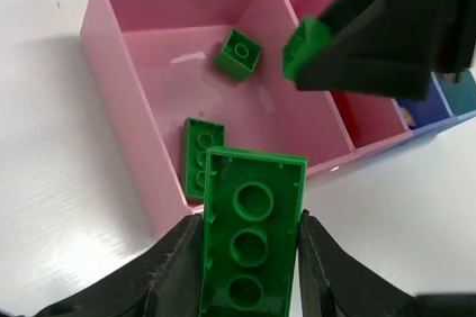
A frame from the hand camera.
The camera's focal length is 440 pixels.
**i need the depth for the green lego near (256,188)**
approx. 5.5 inches

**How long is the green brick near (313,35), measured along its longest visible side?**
approx. 1.5 inches

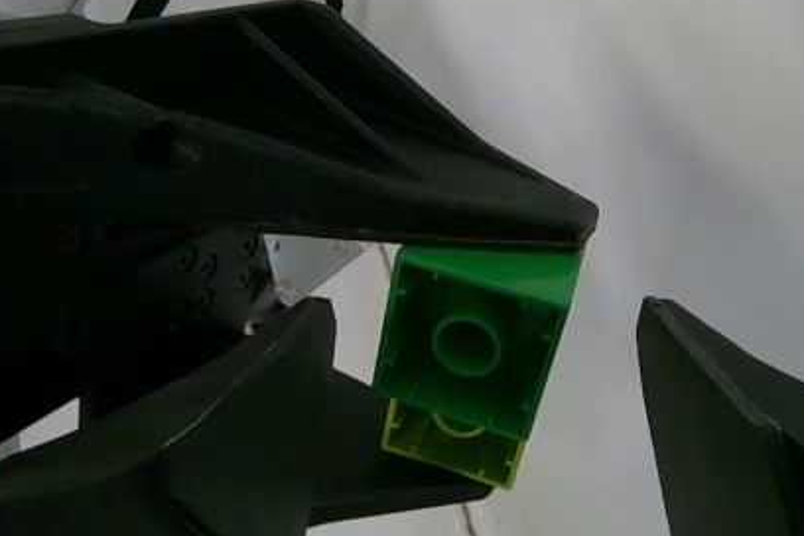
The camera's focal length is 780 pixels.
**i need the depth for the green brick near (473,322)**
approx. 5.5 inches

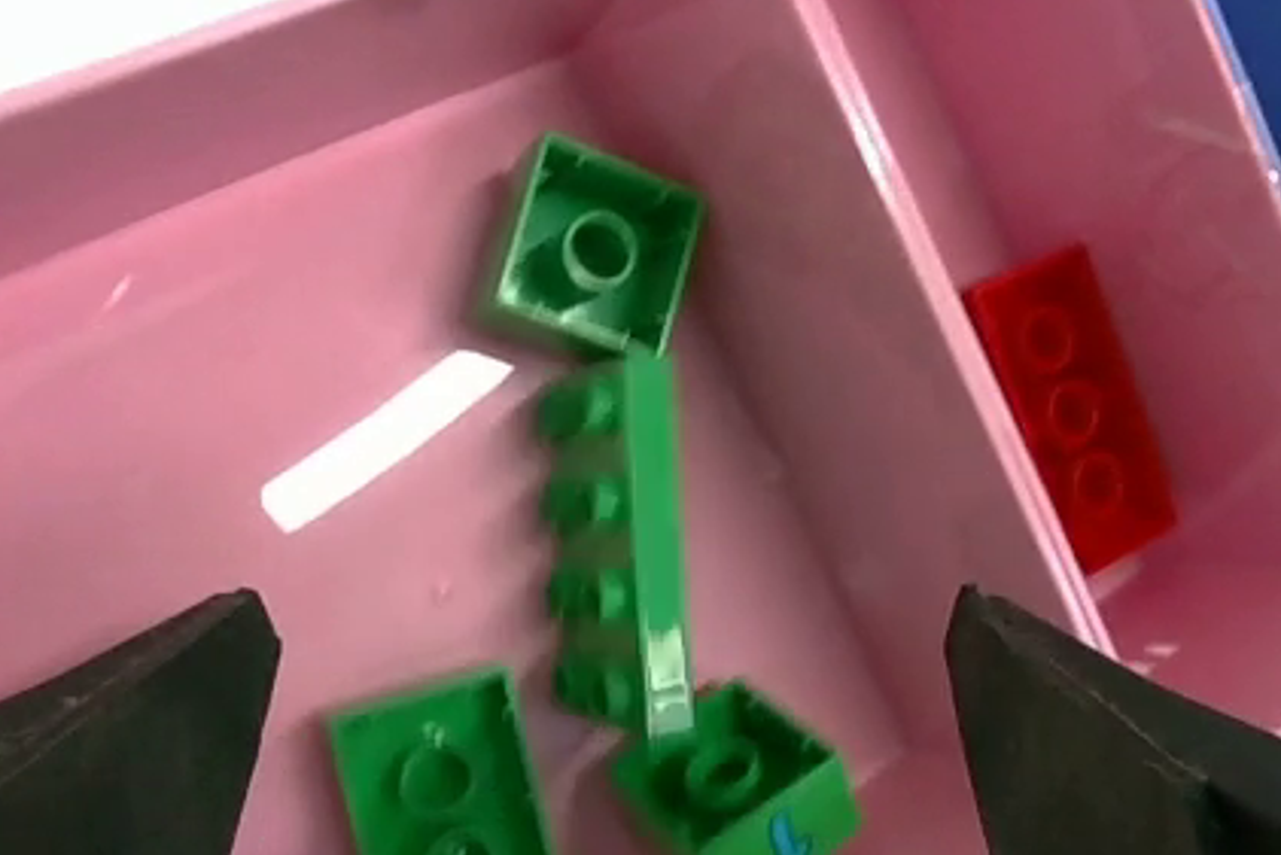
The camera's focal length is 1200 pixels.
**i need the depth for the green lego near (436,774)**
approx. 8.0 inches

